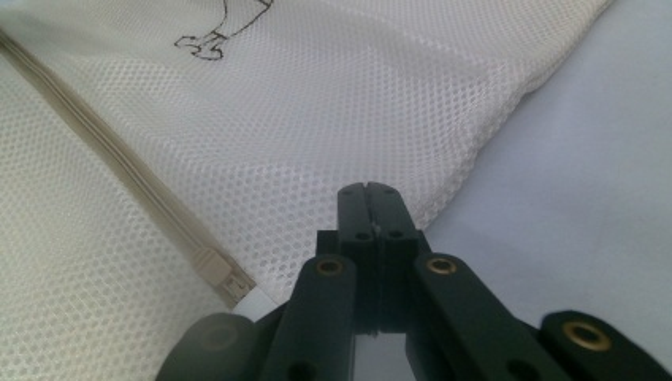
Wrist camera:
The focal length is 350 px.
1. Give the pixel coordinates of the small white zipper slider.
(x=224, y=278)
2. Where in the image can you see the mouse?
mouse not found
